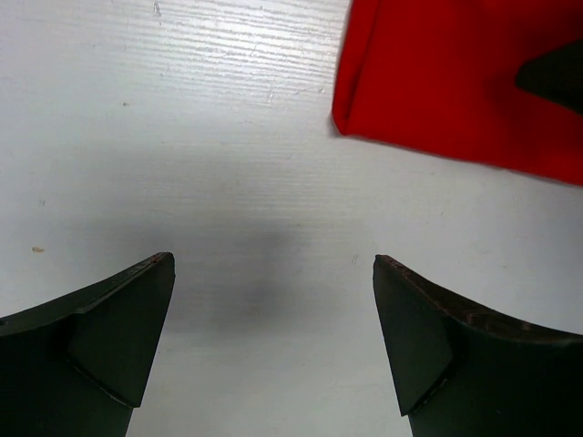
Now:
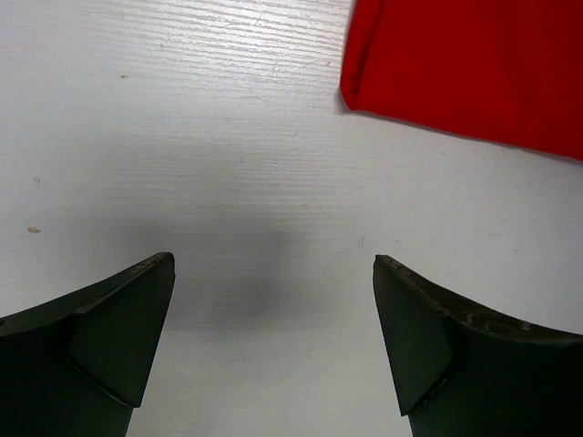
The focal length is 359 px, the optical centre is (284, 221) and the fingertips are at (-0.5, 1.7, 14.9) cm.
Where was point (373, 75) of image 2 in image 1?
[363, 101]
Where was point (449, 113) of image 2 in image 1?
[437, 137]
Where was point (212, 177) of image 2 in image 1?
[210, 198]
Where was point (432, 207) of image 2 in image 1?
[423, 225]
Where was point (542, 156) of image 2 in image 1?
[529, 177]
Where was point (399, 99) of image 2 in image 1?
[388, 124]
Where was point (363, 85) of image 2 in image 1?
[354, 110]
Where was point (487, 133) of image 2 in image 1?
[475, 156]
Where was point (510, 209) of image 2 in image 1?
[499, 228]
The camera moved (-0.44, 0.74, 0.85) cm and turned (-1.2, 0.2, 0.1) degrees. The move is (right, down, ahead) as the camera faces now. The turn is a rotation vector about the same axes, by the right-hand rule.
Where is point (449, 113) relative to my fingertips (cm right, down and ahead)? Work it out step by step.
Same point in image 1: (437, 137)
Lens distortion: small
Without the rotation = (437, 137) rotated by (1.2, -0.2, -0.1) degrees = (436, 129)
Parallax in y = 129 − 113 = 16 px
Pixels from centre = 129 − 221 = -92 px
Depth = (focal length × move down − pixels from centre × move ahead) / parallax = (359 × 0.74 − (-92) × 0.85) / 16 = (265.66 − (-78.2)) / 16 = 343.86 / 16 = 21.5 cm
Right of the camera ≈ 10.0 cm
Down from the camera ≈ -6.6 cm
From the fingertips = (right, down, depth) − fingertips = (10.0, -6.6, 21.5) − (-0.5, 1.7, 14.9) = (10.5, -8.3, 6.6) cm
Would closing now pinch that exact spot? no
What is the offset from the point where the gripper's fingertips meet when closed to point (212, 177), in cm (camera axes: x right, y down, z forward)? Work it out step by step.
Same point in image 1: (210, 198)
Lens distortion: small
Without the rotation = (210, 198) rotated by (1.2, -0.2, -0.1) degrees = (209, 191)
Parallax in y = 191 − 177 = 14 px
Pixels from centre = 191 − 221 = -30 px
Depth = (focal length × move down − pixels from centre × move ahead) / parallax = (359 × 0.74 − (-30) × 0.85) / 14 = (265.66 − (-25.5)) / 14 = 291.16 / 14 = 20.8 cm
Right of the camera = (x − centre x) × depth / focal length = (212 − 284) × 20.8 / 359 = -4.2 cm
Down from the camera = (y − centre y) × depth / focal length = (177 − 221) × 20.8 / 359 = -2.5 cm
From the fingertips = (right, down, depth) − fingertips = (-4.2, -2.5, 20.8) − (-0.5, 1.7, 14.9) = (-3.7, -4.2, 5.9) cm
Would closing now pinch that exact spot? no
